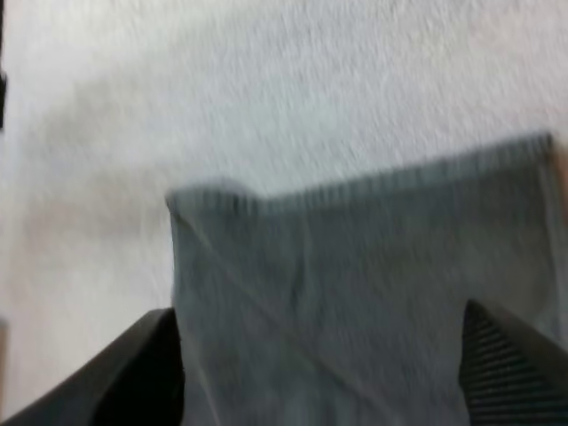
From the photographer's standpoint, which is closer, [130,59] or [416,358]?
[416,358]

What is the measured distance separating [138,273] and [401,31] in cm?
28.2

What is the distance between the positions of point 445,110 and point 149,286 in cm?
27.3

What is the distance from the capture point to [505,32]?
0.941 ft

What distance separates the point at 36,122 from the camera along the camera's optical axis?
0.58 meters

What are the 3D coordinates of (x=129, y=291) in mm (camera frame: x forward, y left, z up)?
(461, 137, -60)

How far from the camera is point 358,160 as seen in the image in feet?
1.10

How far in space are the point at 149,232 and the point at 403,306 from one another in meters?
0.23

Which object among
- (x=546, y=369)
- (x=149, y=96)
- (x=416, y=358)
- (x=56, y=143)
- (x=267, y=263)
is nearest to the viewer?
(x=546, y=369)

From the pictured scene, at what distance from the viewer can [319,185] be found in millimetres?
352

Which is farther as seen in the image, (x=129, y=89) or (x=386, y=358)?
(x=129, y=89)

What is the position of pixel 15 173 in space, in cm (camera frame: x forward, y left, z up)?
(59.7, 30.1, 5.2)

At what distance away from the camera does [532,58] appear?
0.28m

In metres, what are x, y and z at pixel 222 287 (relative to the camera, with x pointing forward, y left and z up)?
(0.396, 0.050, -0.048)

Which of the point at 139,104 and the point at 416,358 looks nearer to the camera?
the point at 416,358

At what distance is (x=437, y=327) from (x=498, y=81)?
0.14m

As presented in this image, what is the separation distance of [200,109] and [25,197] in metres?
0.27

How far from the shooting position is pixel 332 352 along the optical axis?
0.34 metres

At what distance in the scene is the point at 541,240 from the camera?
0.27 meters

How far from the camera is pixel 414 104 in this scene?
12.41 inches

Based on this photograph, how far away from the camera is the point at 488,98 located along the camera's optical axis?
290 millimetres

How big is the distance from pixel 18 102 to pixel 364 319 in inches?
19.22

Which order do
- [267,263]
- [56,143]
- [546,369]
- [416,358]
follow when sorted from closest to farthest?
[546,369] < [416,358] < [267,263] < [56,143]
